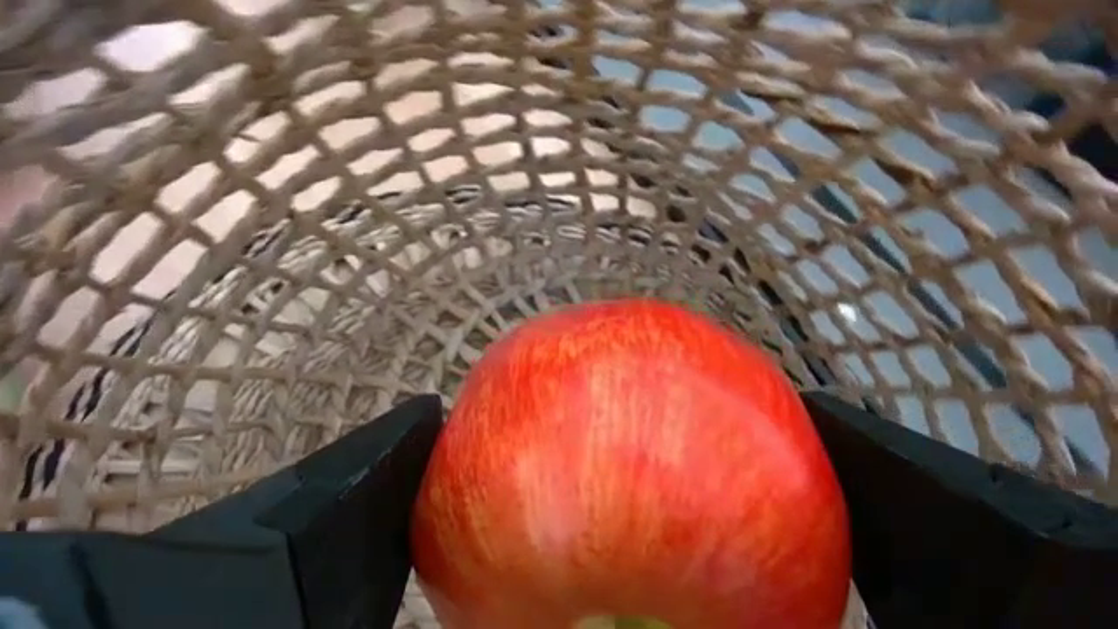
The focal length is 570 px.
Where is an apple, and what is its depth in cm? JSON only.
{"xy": [631, 505], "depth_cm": 7.2}
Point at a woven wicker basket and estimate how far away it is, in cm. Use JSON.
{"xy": [327, 180], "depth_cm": 23.4}
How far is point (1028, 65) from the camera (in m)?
0.117
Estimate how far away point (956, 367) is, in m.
0.207
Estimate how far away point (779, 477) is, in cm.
7.7
